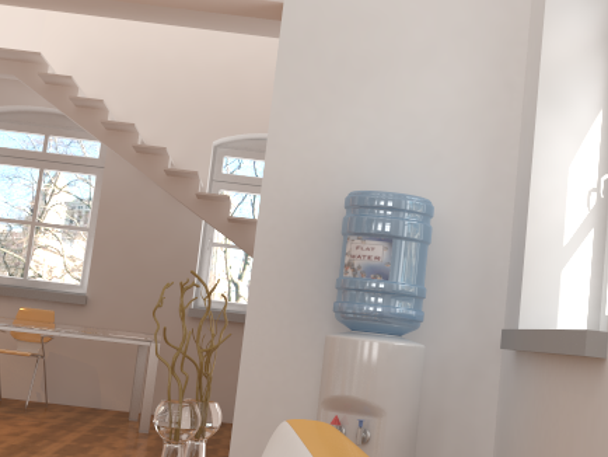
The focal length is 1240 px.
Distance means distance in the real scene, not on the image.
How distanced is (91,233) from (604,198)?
7677 millimetres

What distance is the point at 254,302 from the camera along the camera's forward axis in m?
5.42

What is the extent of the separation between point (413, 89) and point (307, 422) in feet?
8.24

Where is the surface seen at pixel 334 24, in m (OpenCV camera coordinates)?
(0.14, -0.92, 5.54)

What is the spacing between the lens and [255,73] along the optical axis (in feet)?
39.3

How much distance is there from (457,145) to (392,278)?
82 cm

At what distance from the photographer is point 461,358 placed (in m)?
5.44

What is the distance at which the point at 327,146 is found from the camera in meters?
5.49

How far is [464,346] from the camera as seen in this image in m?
5.45

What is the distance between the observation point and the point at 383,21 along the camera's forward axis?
5.54m

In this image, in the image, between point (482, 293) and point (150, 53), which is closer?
point (482, 293)

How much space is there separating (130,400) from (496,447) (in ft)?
19.4

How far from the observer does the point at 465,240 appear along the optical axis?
5481mm

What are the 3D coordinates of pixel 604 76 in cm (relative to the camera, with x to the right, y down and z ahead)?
(128, -65, 525)

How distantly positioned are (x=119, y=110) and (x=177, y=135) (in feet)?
1.98

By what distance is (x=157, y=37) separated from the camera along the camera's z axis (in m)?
12.0

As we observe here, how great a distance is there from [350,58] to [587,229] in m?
1.28

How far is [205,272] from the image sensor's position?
39.8 feet

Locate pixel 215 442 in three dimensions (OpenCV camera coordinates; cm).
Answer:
(-68, 162, 969)

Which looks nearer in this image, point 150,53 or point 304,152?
point 304,152

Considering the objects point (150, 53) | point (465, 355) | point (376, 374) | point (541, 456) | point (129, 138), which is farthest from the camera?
point (150, 53)

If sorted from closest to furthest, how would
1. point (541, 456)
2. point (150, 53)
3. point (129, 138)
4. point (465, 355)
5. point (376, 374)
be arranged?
point (541, 456) → point (376, 374) → point (465, 355) → point (129, 138) → point (150, 53)

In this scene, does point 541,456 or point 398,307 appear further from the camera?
point 398,307
